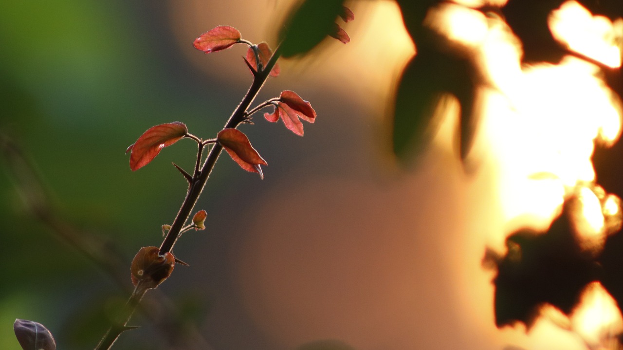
<question>I'd like the real length of the curled dry leaf @ column 155, row 142, please. [inches]</question>
<answer>0.8 in</answer>
<question>Give me the range from the camera to the curled dry leaf @ column 155, row 142. [inches]</question>
<answer>7.2 in</answer>
